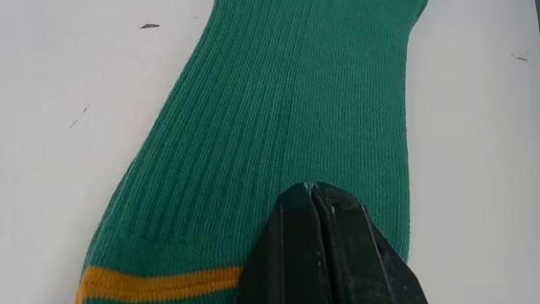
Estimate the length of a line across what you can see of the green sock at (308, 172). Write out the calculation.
True size ≈ 7.7 cm
Endpoints: (160, 111), (408, 214)
Size in the image = sqrt((408 - 160)^2 + (214 - 111)^2) = 269 px
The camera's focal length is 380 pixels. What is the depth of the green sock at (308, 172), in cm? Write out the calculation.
Distance from the camera = focal length * true size / size in the image = 380 * 7.7 / 269 = 10.9 cm
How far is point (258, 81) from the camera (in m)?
0.116
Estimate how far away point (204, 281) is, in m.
0.084
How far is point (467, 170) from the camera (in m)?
0.124
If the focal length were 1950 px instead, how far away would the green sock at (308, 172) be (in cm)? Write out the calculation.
Distance from the camera = focal length * true size / size in the image = 1950 * 7.7 / 269 = 55.8 cm
